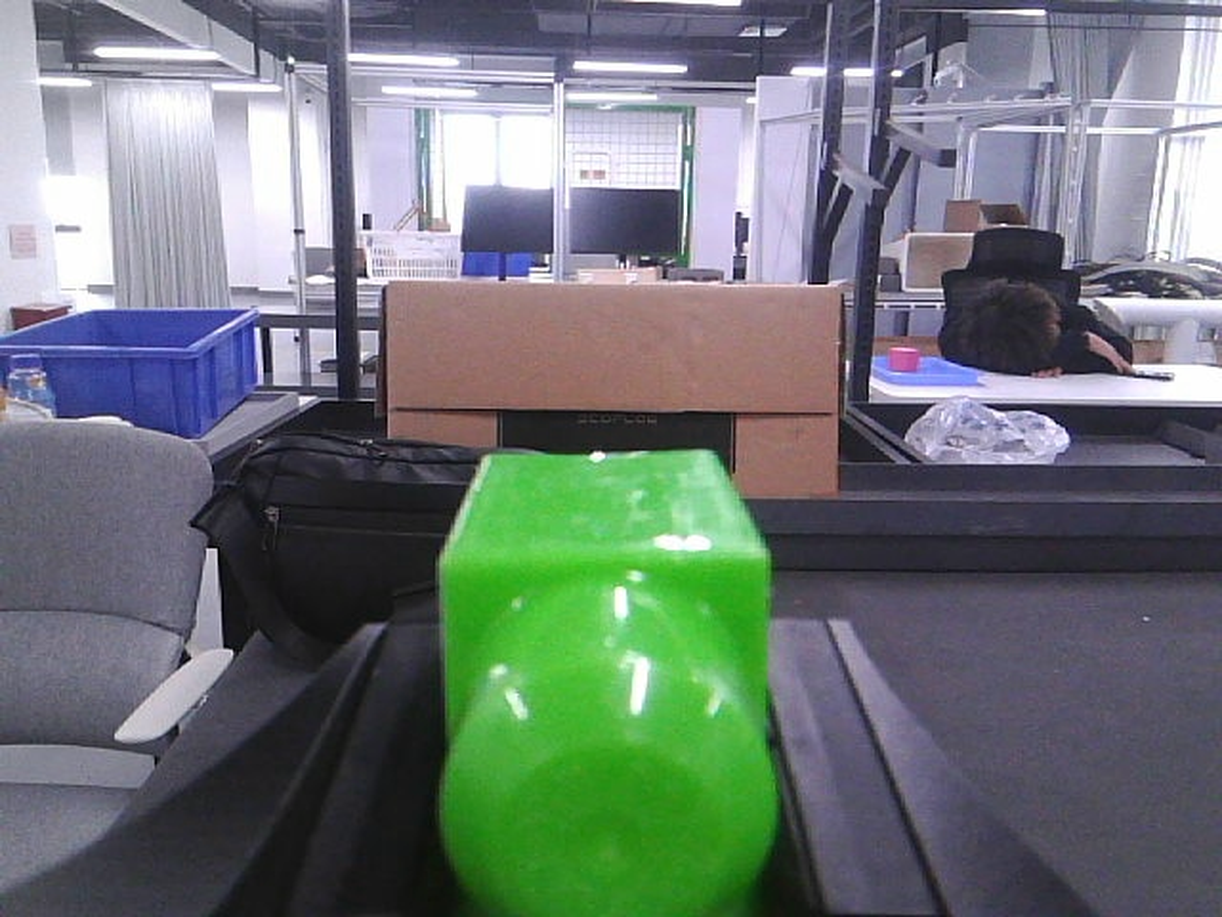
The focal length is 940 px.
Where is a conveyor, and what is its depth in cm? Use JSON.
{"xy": [1032, 709], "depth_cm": 69.0}
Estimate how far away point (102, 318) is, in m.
1.739
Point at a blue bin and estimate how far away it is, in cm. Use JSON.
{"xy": [126, 365], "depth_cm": 142.0}
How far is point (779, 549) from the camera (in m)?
0.935
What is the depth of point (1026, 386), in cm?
215.9
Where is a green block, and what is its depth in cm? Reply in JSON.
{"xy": [606, 554], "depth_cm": 8.8}
